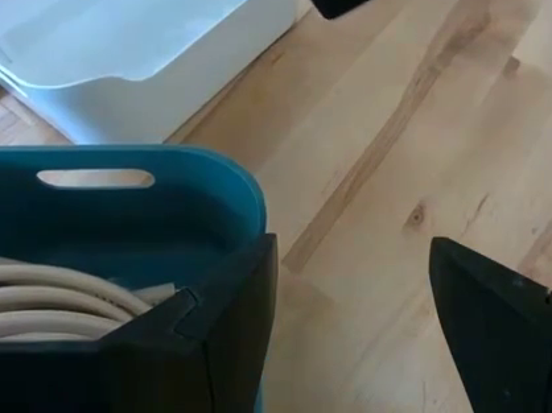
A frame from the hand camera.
If I'm looking through this camera, how far away is the teal bin at (87, 202)? (in millimetres) Write numbers in words. -> One hundred ninety-four millimetres.
Say the move that gets the fingers lined up with the white bin at (115, 17). (in millimetres) Write numbers in words. -> Left by one hundred fifty-three millimetres and up by sixty-two millimetres.
How far is it, along the gripper's heading, from the fingertips to the white bin at (115, 17)? (in millimetres) Write numbers in words. -> Two hundred twenty-six millimetres.
Determine the left-right offset of the teal bin at (87, 202) from the fingertips. (in millimetres) Write numbers in words. -> Left by one hundred fourteen millimetres.
